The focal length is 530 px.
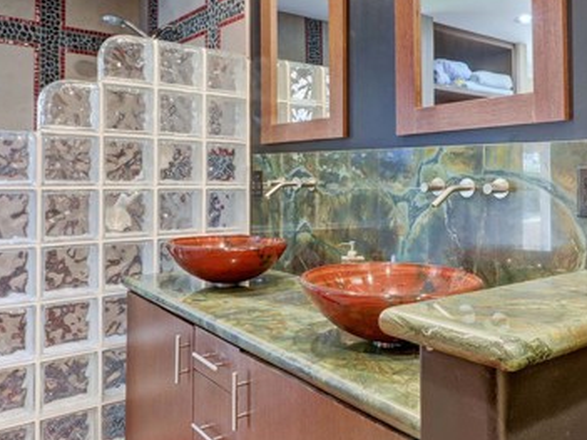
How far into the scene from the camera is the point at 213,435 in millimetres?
1520

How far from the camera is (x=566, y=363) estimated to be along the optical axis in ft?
2.58

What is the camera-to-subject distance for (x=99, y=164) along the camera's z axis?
204 centimetres

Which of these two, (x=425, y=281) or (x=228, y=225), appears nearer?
(x=425, y=281)

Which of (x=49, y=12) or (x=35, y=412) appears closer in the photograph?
(x=35, y=412)

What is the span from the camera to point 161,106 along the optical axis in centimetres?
217

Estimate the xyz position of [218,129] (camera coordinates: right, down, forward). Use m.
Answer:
(-0.33, -0.41, 2.36)

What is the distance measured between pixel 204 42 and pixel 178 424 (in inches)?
72.6

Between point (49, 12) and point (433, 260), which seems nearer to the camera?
point (433, 260)

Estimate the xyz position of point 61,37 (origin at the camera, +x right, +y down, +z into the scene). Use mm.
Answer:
(-1375, -1087, 3127)

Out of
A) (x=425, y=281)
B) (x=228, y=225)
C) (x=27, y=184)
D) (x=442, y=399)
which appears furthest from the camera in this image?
(x=228, y=225)

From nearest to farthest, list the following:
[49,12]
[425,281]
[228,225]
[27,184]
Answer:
1. [425,281]
2. [27,184]
3. [228,225]
4. [49,12]

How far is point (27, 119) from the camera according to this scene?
3.06 meters

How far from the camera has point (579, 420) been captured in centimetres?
82

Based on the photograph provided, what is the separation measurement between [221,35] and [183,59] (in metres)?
0.43

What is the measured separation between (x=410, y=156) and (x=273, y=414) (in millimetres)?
846

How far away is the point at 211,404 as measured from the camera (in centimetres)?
153

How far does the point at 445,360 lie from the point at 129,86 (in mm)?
1737

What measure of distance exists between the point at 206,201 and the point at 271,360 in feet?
3.98

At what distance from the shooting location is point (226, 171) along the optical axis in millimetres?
2401

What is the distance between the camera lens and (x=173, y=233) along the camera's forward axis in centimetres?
225

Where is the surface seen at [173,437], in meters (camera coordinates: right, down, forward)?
(-0.38, 0.68, 1.77)

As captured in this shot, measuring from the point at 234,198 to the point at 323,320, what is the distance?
3.68 feet
